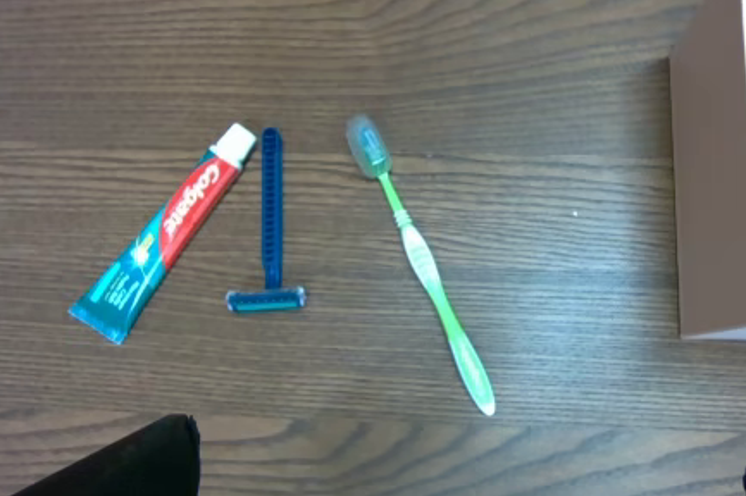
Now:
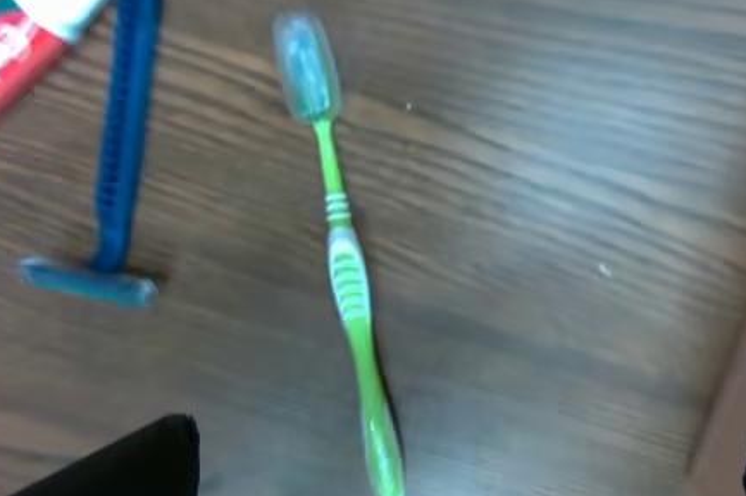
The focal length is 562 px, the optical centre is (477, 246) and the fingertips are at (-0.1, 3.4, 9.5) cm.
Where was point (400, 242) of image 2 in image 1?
[446, 231]
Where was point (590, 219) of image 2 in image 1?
[556, 187]
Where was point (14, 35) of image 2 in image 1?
[214, 169]
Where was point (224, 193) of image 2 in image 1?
[334, 234]
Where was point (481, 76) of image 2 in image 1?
[466, 128]
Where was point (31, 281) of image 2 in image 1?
[230, 310]
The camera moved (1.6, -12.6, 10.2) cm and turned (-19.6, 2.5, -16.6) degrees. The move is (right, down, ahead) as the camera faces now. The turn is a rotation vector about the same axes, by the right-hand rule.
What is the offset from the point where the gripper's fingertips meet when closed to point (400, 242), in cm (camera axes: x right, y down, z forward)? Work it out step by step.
In image 1: (446, 231)
Lens distortion: small
Without the rotation = (446, 231) rotated by (19.6, -2.5, 16.6) degrees = (454, 18)
Parallax in y = 18 − 242 = -224 px
Pixels from centre = 18 − 246 = -228 px
Depth = (focal length × move down − pixels from centre × move ahead) / parallax = (562 × (-12.6) − (-228) × 10.2) / (-224) = (-7081.2 − (-2325.6)) / (-224) = -4755.6 / (-224) = 21.2 cm
Right of the camera = (x − centre x) × depth / focal length = (400 − 477) × 21.2 / 562 = -2.9 cm
Down from the camera = (y − centre y) × depth / focal length = (242 − 246) × 21.2 / 562 = -0.2 cm
Offset = (right, down, depth) − fingertips = (-2.9, -0.2, 21.2) − (-0.1, 3.4, 9.5) = (-2.8, -3.6, 11.7) cm
Would the fingertips close on that exact spot? no
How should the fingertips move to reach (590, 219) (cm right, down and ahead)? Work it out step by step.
In image 1: (556, 187)
Lens distortion: small
Without the rotation = (556, 187) rotated by (19.6, -2.5, 16.6) degrees = (582, 6)
Parallax in y = 6 − 219 = -213 px
Pixels from centre = 6 − 246 = -240 px
Depth = (focal length × move down − pixels from centre × move ahead) / parallax = (562 × (-12.6) − (-240) × 10.2) / (-213) = (-7081.2 − (-2448)) / (-213) = -4633.2 / (-213) = 21.8 cm
Right of the camera = (x − centre x) × depth / focal length = (590 − 477) × 21.8 / 562 = 4.4 cm
Down from the camera = (y − centre y) × depth / focal length = (219 − 246) × 21.8 / 562 = -1.0 cm
Offset = (right, down, depth) − fingertips = (4.4, -1.0, 21.8) − (-0.1, 3.4, 9.5) = (4.5, -4.4, 12.3) cm
Would the fingertips close on that exact spot? no
